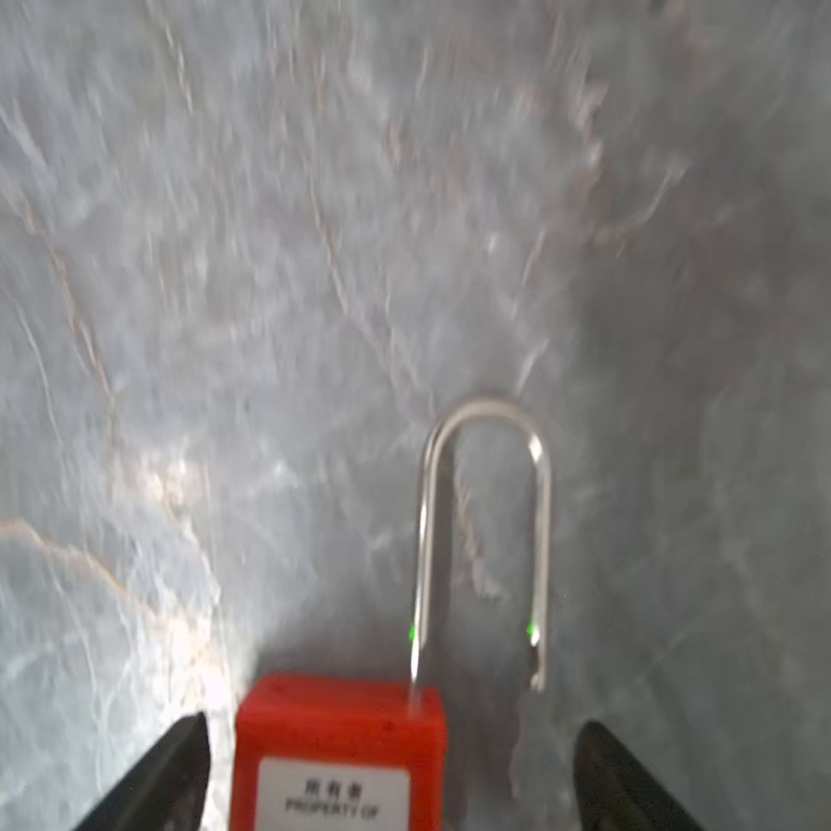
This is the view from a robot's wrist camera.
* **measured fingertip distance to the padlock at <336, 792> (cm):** 1.2
